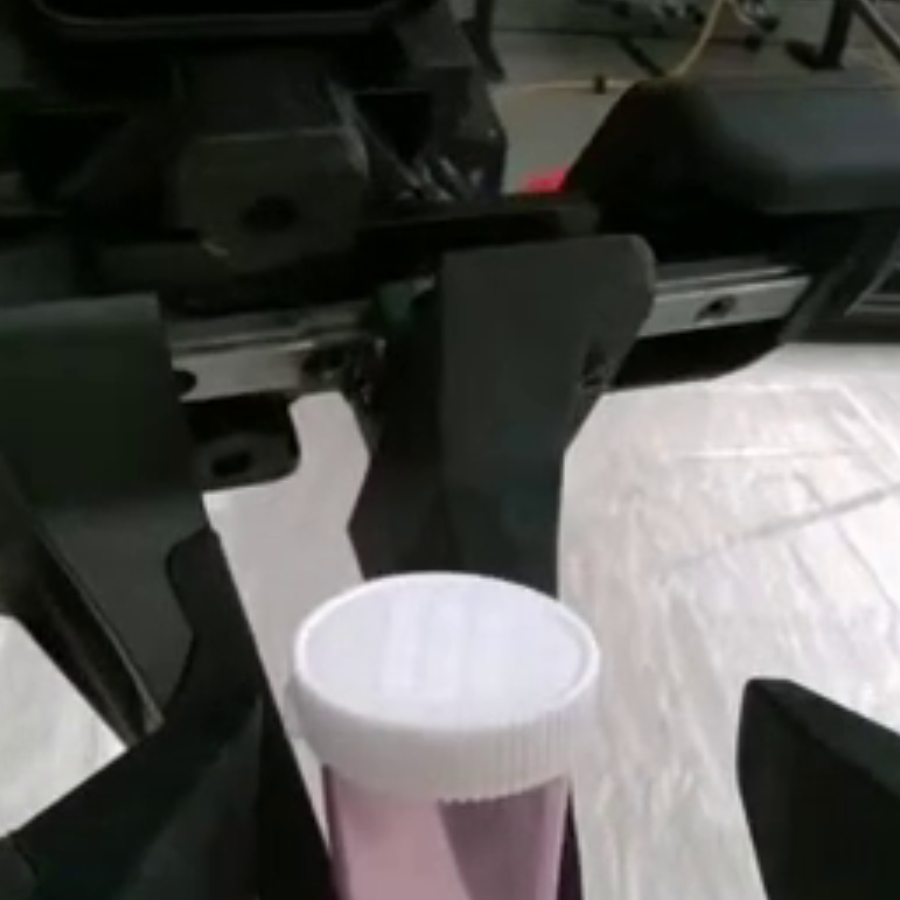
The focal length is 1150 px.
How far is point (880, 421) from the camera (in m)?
0.500
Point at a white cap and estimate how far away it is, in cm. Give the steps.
Location: (442, 660)
Edge pixels: (295, 688), (593, 688)
Span in pixels = 593 - 295 = 298 px
Physical span ≈ 2.4 cm
Distance from the camera = focal length × physical span / span in pixels = 1150 × 2.4 / 298 = 9.3 cm
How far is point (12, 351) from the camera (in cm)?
11.2
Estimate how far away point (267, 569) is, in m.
0.389
